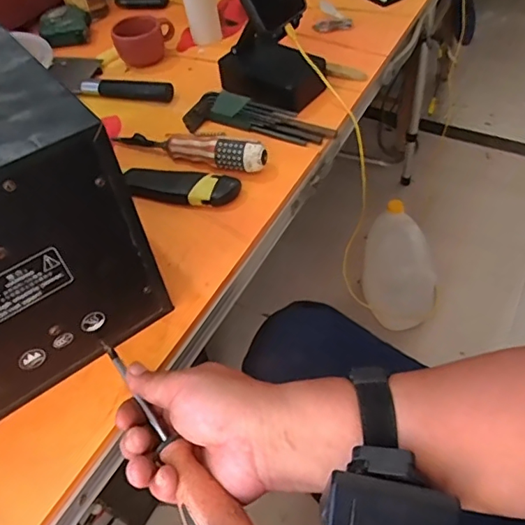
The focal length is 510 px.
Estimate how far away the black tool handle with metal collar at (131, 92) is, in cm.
65.3
